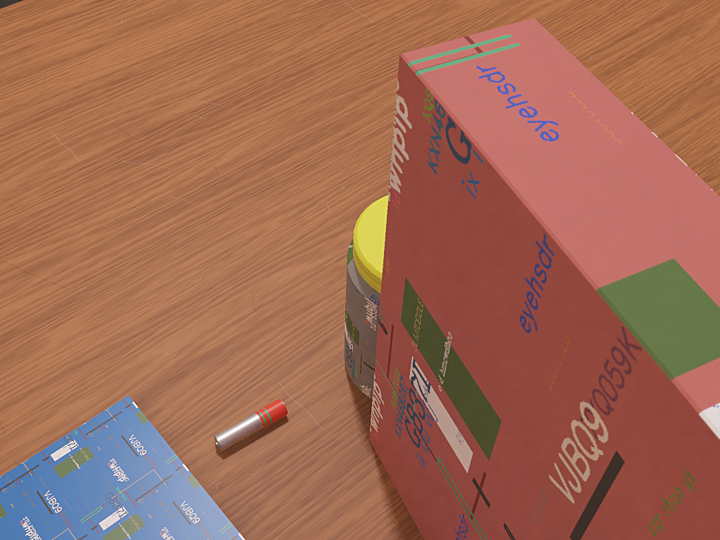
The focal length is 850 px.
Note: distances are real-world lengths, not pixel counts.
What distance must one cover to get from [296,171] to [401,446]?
26.9 cm

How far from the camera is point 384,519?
46.8 cm

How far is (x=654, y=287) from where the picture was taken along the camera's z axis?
0.750 feet

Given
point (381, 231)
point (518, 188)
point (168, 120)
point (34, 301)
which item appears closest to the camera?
point (518, 188)

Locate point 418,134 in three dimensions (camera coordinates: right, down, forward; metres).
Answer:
(0.020, -0.048, 0.300)

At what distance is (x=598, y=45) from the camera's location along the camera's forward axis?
2.486 feet

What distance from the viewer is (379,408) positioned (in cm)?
45.8

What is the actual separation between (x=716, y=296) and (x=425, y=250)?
0.404ft

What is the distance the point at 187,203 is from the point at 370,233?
21.7 cm

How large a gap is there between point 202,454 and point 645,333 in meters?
0.329

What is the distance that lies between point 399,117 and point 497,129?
0.172 feet

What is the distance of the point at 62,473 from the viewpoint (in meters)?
0.470

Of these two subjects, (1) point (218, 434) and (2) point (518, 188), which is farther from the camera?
(1) point (218, 434)

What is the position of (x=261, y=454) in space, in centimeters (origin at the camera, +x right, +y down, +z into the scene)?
(-5.7, 10.6, 49.1)

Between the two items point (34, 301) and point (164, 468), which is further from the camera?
point (34, 301)

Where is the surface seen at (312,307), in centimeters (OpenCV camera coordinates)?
(-3.1, 2.5, 56.0)

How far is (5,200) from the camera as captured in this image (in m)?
0.614

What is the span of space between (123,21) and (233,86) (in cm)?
13.8

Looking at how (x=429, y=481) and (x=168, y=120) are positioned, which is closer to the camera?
(x=429, y=481)

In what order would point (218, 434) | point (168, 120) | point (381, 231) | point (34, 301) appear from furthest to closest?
point (168, 120) → point (34, 301) → point (218, 434) → point (381, 231)

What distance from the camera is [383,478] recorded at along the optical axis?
48.4 cm

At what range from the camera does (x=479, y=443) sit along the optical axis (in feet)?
1.120

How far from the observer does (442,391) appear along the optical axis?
36.0 centimetres
